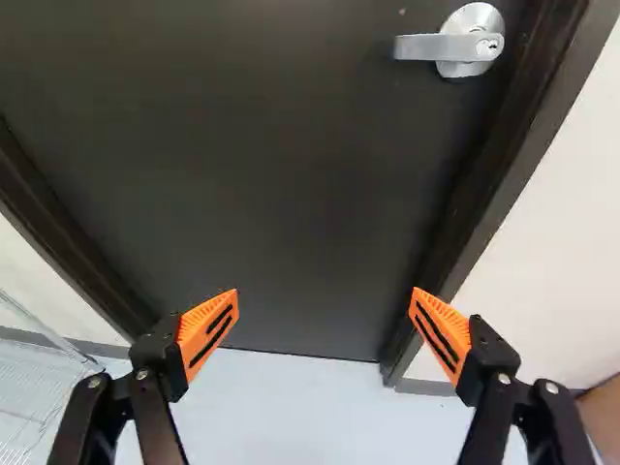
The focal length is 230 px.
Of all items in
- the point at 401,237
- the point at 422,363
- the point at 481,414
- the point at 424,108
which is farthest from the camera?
the point at 422,363

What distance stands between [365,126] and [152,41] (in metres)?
0.351

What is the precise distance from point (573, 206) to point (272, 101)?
0.534m

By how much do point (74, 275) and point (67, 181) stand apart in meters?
0.247

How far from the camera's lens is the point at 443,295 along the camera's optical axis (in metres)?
0.525

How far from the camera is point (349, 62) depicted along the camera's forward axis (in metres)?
0.332

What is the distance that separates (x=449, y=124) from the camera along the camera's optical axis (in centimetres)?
37.0

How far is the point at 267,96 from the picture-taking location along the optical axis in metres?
0.369

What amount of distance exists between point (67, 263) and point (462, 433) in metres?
1.319

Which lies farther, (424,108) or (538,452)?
(424,108)

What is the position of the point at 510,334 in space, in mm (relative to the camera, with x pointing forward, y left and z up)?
(606, -511, -244)

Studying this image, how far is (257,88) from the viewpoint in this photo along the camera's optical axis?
14.34 inches

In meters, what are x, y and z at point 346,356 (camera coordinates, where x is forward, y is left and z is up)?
(0.920, -0.112, -0.456)

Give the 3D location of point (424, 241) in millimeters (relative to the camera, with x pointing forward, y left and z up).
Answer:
(520, -241, 3)

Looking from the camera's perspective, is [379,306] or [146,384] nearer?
[146,384]

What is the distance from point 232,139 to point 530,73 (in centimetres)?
45.1

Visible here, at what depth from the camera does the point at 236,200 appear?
1.632 feet

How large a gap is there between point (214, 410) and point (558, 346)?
1104mm

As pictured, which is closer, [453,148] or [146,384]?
[146,384]

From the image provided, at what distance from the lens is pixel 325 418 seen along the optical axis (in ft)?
2.671

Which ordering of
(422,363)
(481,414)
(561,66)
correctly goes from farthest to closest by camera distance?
1. (422,363)
2. (561,66)
3. (481,414)

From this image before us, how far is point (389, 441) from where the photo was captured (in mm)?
770

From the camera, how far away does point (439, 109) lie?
1.176ft
